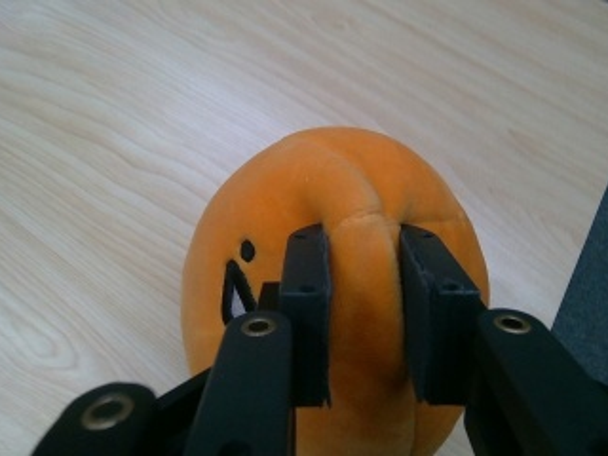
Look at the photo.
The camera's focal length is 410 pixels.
(1) Find the distance between the spot at (x=430, y=270) and the camera. Give it in millimetres. Answer in a sentence.
Solution: The scene depth at the spot at (x=430, y=270) is 77 millimetres.
(2) Estimate, in the real 3D scene, the distance from the spot at (x=540, y=297) to the spot at (x=584, y=194). Give it in millimetres. Answer in a sentence.
Solution: The segment joining the spot at (x=540, y=297) and the spot at (x=584, y=194) has a length of 90 millimetres.
(3) Which is more close to camera, the spot at (x=570, y=88) or the spot at (x=354, y=308)? Answer in a sentence.
Solution: From the camera's viewpoint, the closer of the spot at (x=570, y=88) and the spot at (x=354, y=308) is the spot at (x=354, y=308).
(4) Report the depth value at the spot at (x=584, y=194). Give it in millimetres. Answer in a sentence.
Solution: Measured from the camera, the spot at (x=584, y=194) is 285 millimetres away.
(5) Where along the depth axis is the spot at (x=540, y=297), counting from the camera? Give it in millimetres. Answer in a sentence.
Solution: The picture puts the spot at (x=540, y=297) at a depth of 255 millimetres.
(6) Is it more than 110 millimetres from the camera to the spot at (x=170, y=200)?
Solution: Yes
(7) I'm checking: the spot at (x=456, y=354) further than 40 millimetres from the camera?
Solution: Yes
(8) What's the distance between the spot at (x=430, y=270) and the spot at (x=354, y=308)? Give it in millimetres. Answer in a sentence.
Solution: Measured point to point, the spot at (x=430, y=270) and the spot at (x=354, y=308) are 18 millimetres apart.
